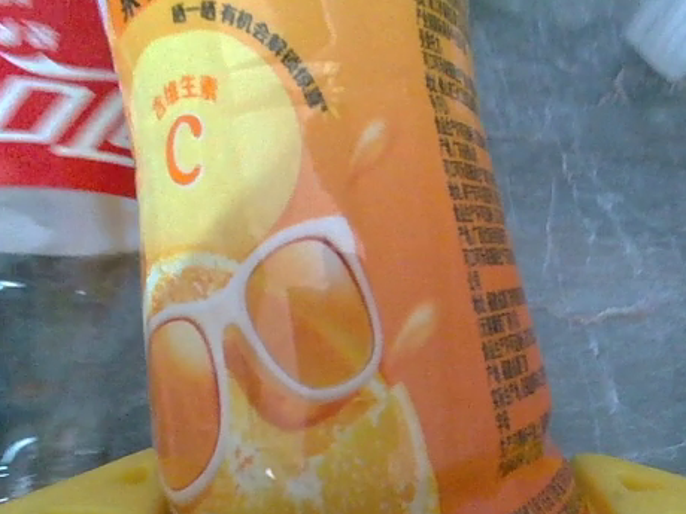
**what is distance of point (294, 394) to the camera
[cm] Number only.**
6.1

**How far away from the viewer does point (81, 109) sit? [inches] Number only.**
4.9

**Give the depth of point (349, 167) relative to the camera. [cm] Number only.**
6.3

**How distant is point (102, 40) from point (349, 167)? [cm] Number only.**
9.2

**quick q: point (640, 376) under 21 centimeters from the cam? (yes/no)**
Yes

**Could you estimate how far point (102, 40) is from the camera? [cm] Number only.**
12.9

